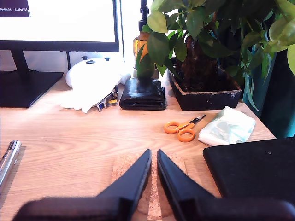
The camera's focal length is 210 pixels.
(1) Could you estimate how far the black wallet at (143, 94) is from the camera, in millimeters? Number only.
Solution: 426
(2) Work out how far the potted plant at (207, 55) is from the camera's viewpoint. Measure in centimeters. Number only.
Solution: 39.3
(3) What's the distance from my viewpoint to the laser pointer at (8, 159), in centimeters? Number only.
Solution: 28.8
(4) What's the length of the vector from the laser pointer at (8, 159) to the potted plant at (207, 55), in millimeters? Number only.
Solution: 362
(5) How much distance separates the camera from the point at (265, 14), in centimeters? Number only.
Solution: 33.7
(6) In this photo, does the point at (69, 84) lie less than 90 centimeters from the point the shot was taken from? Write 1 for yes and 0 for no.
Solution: 1
